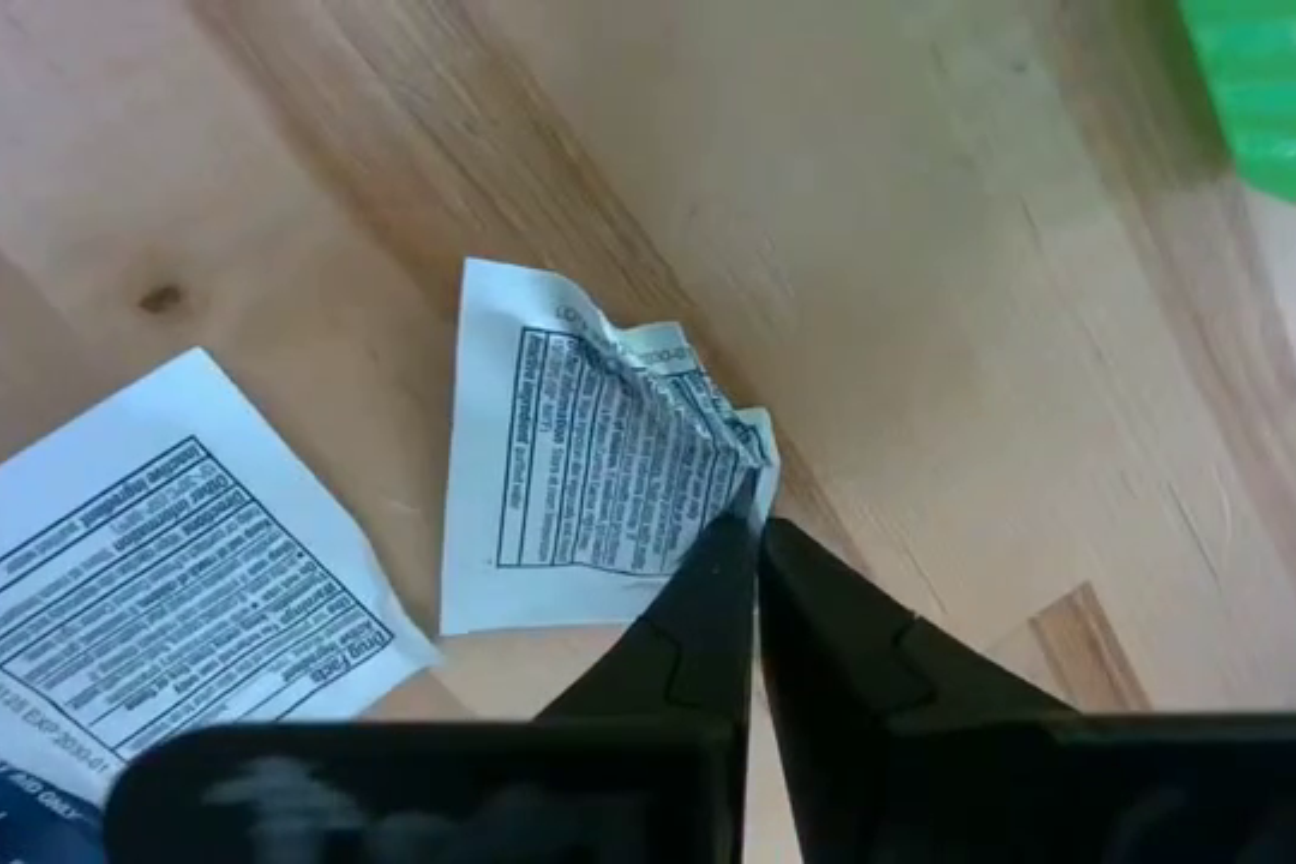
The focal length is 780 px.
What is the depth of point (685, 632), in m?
0.071
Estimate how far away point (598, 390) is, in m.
0.100
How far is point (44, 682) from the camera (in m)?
0.098
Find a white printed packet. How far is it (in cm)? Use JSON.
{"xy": [606, 442], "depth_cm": 10.3}
